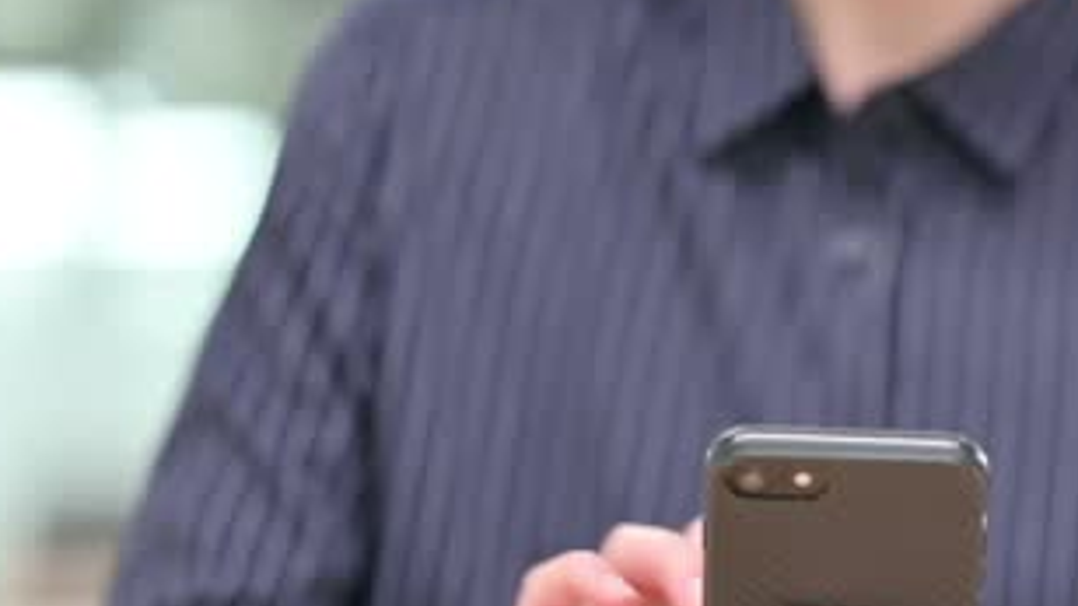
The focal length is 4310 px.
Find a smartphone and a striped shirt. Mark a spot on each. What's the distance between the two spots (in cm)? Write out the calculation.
Smartphone: pixel (841, 537), depth ≈ 106.5 cm
Striped shirt: pixel (971, 281), depth ≈ 136.7 cm
Gap across the image ≈ 8.7 cm
Depth gap = 136.7 - 106.5 = 30.2 cm
Distance = √(gap across the image² + depth gap²) = √(8.7² + 30.2²) = 31.4 cm
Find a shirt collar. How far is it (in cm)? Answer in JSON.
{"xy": [950, 89], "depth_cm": 138.1}
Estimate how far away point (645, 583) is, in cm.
110.4
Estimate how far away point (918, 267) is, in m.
1.366
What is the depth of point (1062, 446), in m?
1.343
